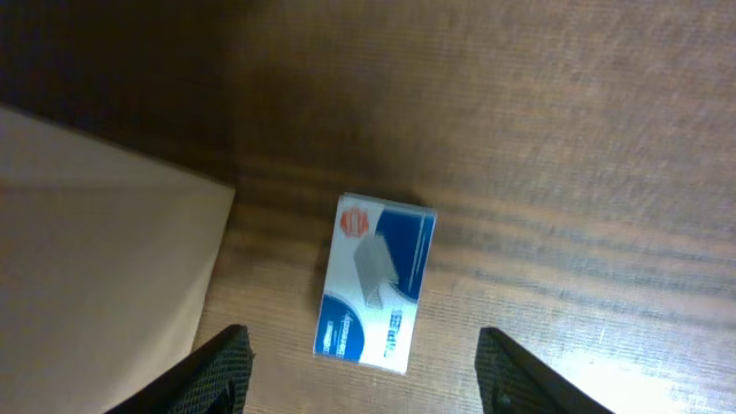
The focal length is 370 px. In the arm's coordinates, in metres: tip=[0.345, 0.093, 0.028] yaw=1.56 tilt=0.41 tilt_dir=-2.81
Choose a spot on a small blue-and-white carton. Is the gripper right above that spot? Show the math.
Small blue-and-white carton: pixel (376, 282)
Spot straight below the gripper: (375, 312)
Offset right in the image ≈ 0.001 m
Offset up in the image ≈ 0.010 m
Image right, in the arm's axes = (cos(yaw), sin(yaw)) = (cos(1.56), sin(1.56)) = (0.011, 1.000)
Image up, in the arm's axes = (-sin(yaw), cos(yaw)) = (-1.000, 0.011)
Move = offset right × image right + offset up × image up = 0.001 × (0.011, 1.000) + 0.010 × (-1.000, 0.011) = (-0.010, 0.001) m
New position = tip + move = (0.345, 0.093) + (-0.010, 0.001) = (0.335, 0.094) m
Distance to move = √((-0.010)² + 0.001²) = 0.010 m
Lined up (within 0.02 m)? 0.010 < 0.02, so yes
